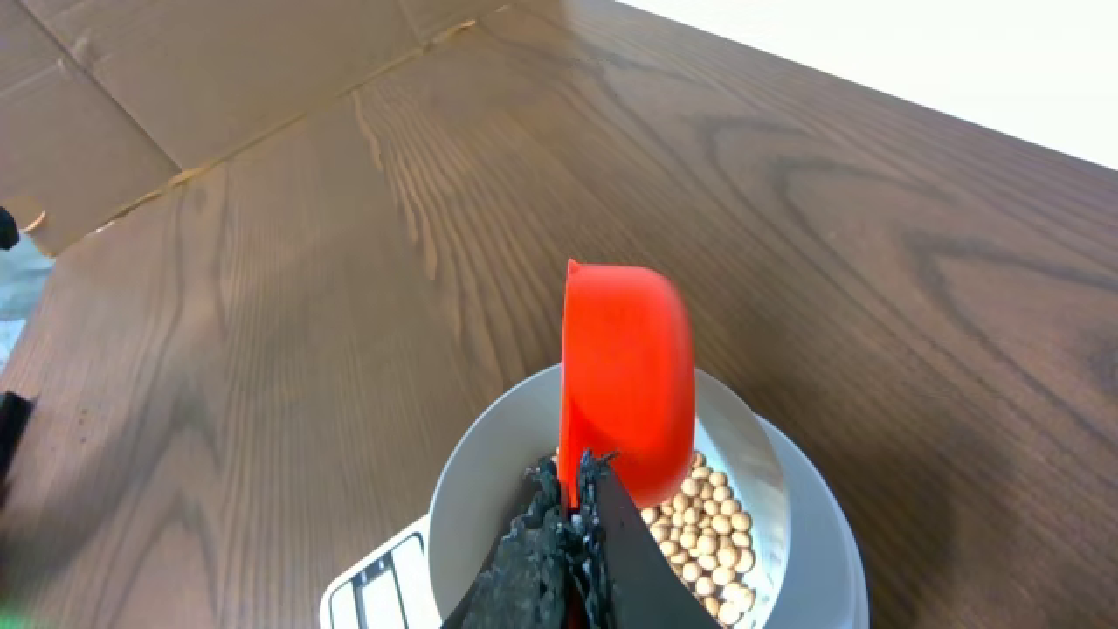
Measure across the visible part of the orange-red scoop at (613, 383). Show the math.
Actual span ≈ 2.6 cm
Edge pixels: (562, 382), (692, 387)
Span in pixels = √((692 - 562)² + (387 - 382)²) = 130 px
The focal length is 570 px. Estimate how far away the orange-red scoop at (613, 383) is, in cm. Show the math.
Distance = focal length × actual span / span in pixels = 570 × 2.6 / 130 = 11.4 cm
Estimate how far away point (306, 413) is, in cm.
38.4
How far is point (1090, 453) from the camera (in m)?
0.22
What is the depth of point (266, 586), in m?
0.30
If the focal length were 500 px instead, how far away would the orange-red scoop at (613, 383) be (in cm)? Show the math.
Distance = focal length × actual span / span in pixels = 500 × 2.6 / 130 = 10.0 cm
